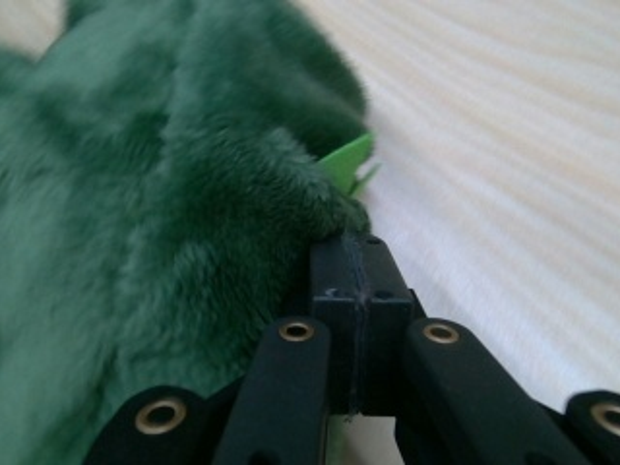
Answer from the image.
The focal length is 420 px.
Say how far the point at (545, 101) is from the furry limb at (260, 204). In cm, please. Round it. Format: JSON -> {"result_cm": 13}
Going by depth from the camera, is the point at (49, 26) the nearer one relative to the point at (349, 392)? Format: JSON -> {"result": false}
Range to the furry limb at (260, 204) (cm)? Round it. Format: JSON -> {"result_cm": 9}
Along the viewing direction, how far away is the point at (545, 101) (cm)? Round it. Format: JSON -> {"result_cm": 16}
